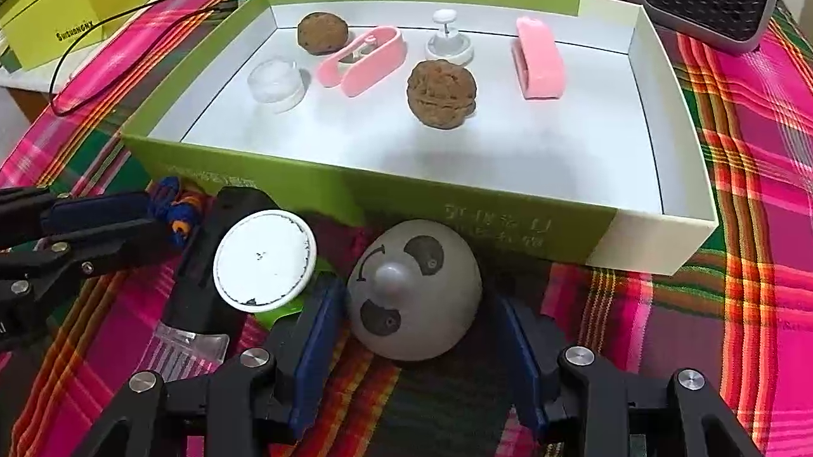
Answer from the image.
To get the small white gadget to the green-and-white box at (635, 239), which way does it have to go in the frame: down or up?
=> Down
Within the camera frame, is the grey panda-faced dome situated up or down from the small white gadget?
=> Down
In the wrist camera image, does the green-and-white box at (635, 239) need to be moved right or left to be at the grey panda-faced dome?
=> Left
